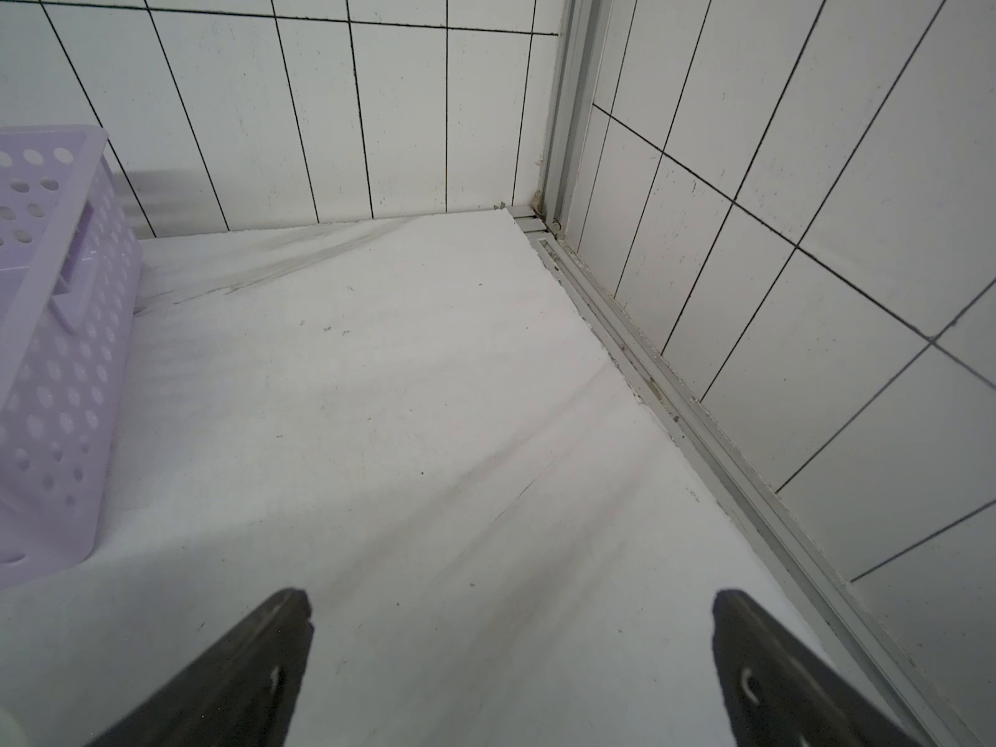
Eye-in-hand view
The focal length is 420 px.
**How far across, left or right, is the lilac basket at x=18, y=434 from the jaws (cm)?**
left by 18.2

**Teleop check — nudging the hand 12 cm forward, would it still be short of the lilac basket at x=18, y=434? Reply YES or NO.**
NO

